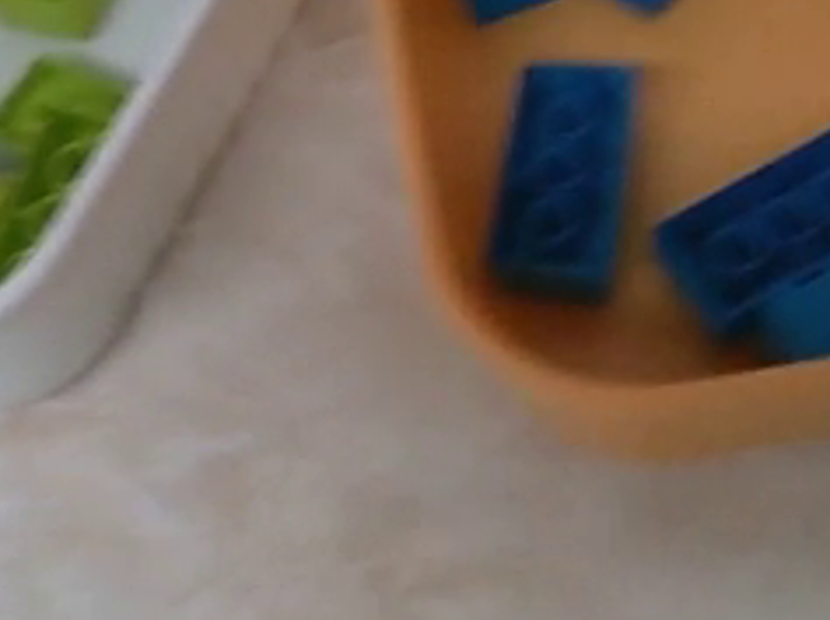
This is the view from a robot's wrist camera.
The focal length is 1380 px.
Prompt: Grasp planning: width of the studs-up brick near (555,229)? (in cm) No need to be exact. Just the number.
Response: 3

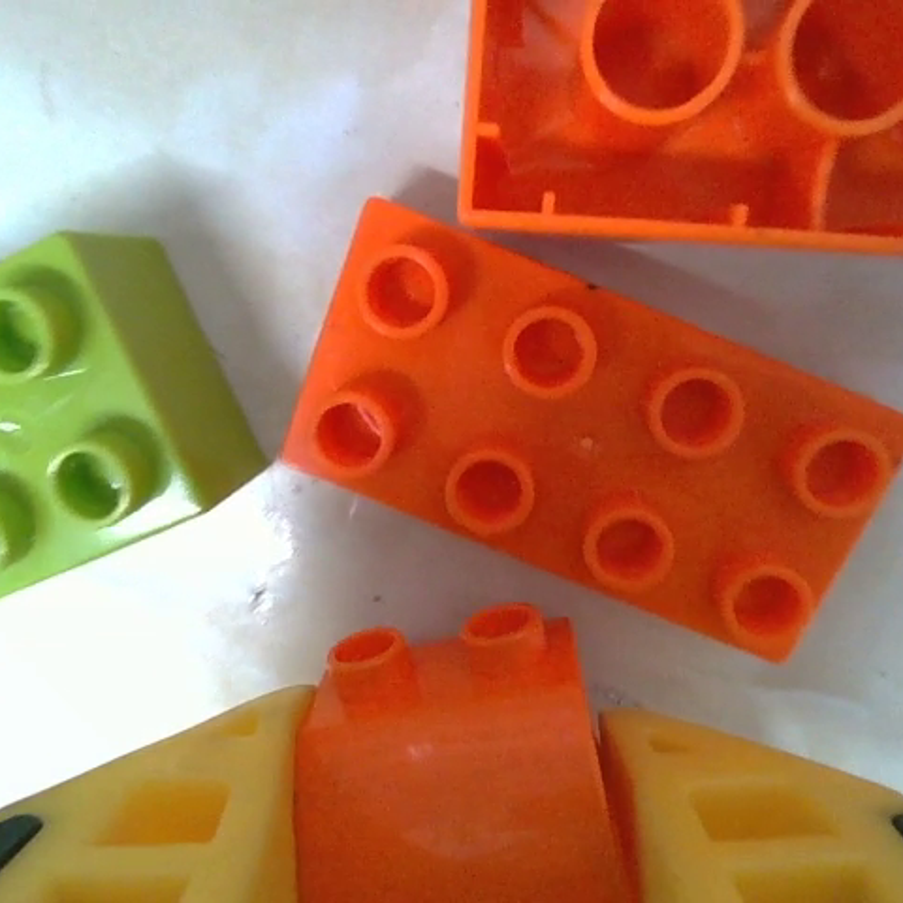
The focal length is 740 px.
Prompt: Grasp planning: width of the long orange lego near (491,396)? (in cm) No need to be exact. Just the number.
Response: 3

